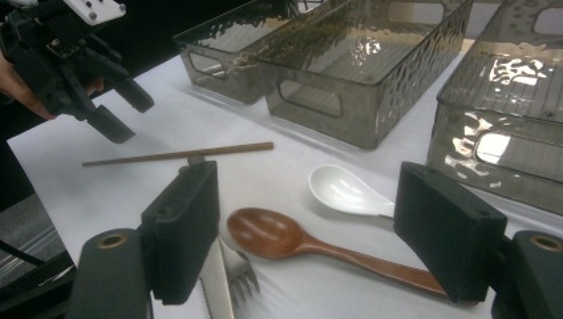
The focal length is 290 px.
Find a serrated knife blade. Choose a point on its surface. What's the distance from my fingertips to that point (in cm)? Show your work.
Where the fingertips would meet: at (303, 176), depth ≈ 11.2 cm
Serrated knife blade: at (211, 275), depth ≈ 20.8 cm
Forward = object depth − fingertip depth = 20.8 − 11.2 = 9.6 cm
Right of the fingertips ≈ -5.9 cm
Down from the fingertips ≈ 7.8 cm
Total distance = √(forward² + right² + down²) = √(9.6² + (-5.9)² + 7.8²) = 13.7 cm
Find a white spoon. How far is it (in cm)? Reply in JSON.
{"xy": [340, 190], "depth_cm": 25.1}
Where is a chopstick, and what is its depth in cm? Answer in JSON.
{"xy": [259, 146], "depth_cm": 33.1}
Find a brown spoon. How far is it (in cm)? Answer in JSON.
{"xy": [266, 233], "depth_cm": 22.6}
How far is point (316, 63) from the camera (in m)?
0.420
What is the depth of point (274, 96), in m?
0.346
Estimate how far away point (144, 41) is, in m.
0.830
